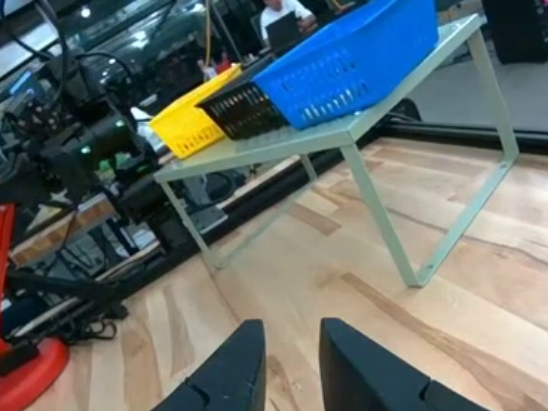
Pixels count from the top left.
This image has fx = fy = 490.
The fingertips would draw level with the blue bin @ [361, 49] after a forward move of 334 millimetres.
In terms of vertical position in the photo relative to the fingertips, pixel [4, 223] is further up.
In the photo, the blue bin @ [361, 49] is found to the right of the gripper.
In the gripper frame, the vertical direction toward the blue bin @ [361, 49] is up.
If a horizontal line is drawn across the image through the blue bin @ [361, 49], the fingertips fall below it.
